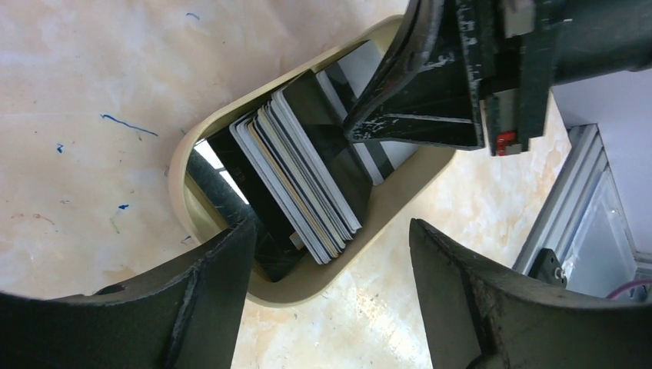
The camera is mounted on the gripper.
L/R offset to the beige tray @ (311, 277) from the tips? Report lengths in cm.
=> left 1.1 cm
